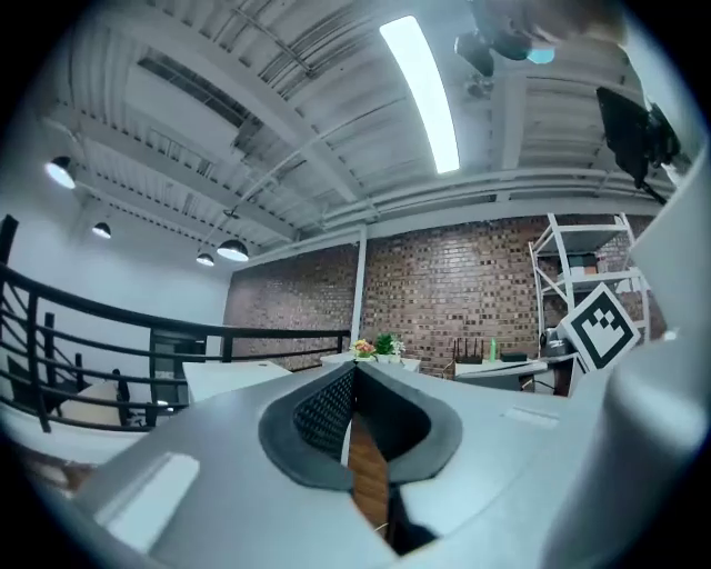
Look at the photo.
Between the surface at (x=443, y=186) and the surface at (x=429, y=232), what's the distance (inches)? 25.5 inches
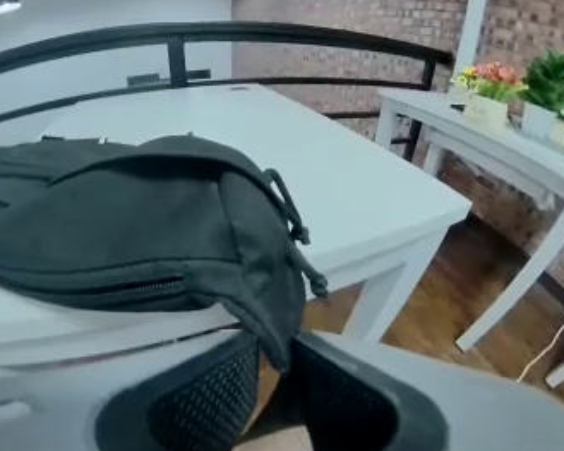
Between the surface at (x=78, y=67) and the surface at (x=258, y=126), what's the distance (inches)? 236.8 inches
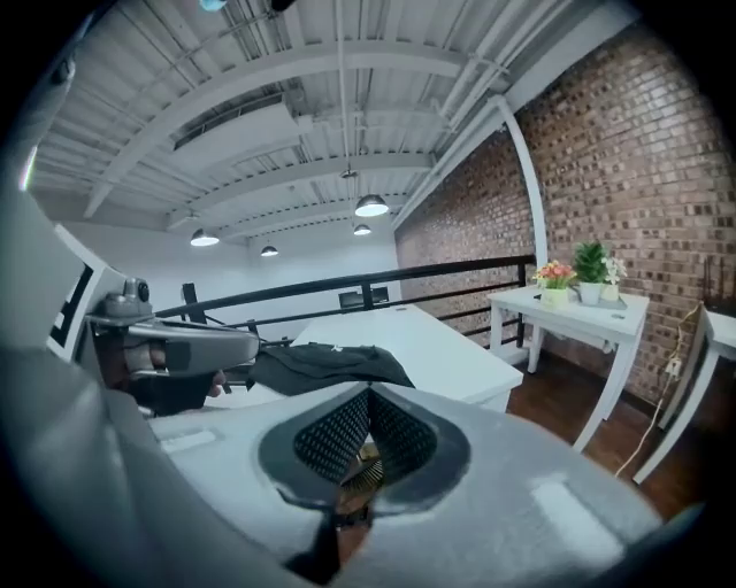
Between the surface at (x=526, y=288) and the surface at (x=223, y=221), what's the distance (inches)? 235.4 inches
